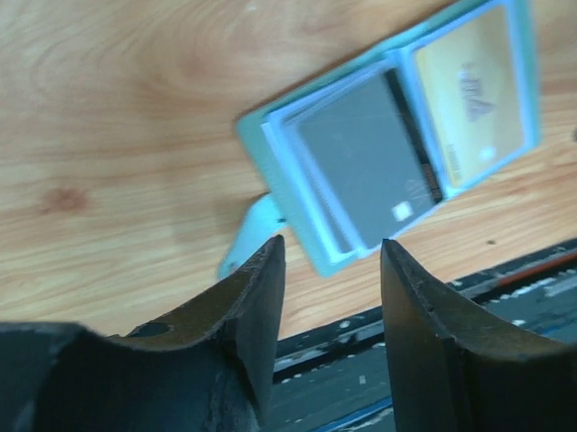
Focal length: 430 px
the card holder seen at column 371, row 145 approach-axis distance ahead of gripper = 7.2 centimetres
claw tip to the yellowish-gold credit card seen at column 464, row 60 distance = 12.6 centimetres
required lateral move for the card holder seen at column 371, row 145 = right
